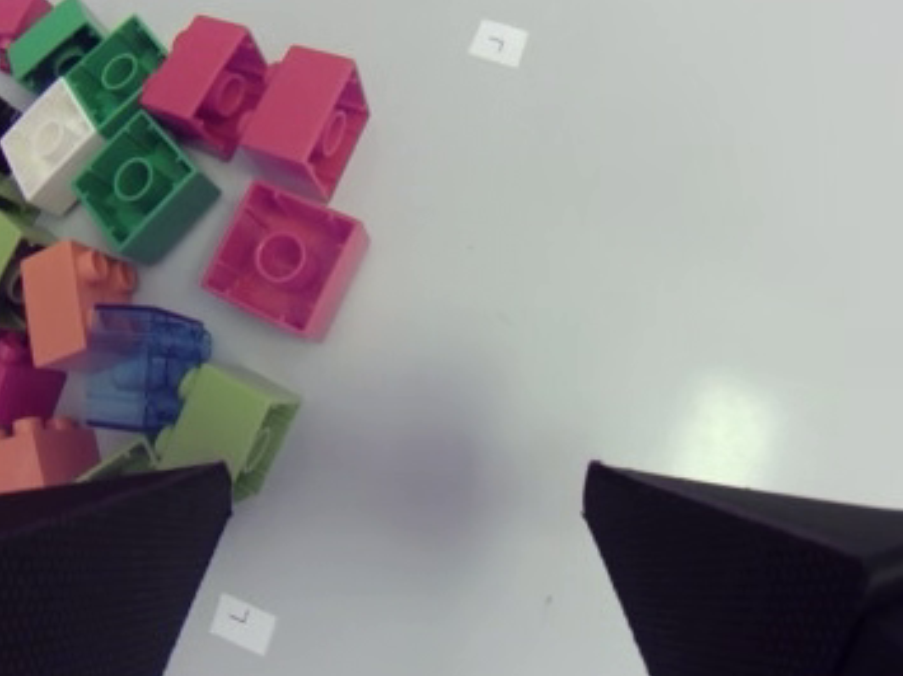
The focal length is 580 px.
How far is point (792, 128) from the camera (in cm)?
15.8
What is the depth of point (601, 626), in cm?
14.6
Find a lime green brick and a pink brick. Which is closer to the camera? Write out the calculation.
Lime green brick: at (227, 428), depth ≈ 12.7 cm
Pink brick: at (286, 257), depth ≈ 14.8 cm
Compare the depths: 12.7 < 14.8
Closer: lime green brick
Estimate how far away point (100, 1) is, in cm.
18.0
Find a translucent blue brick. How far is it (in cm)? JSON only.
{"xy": [146, 346], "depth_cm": 13.1}
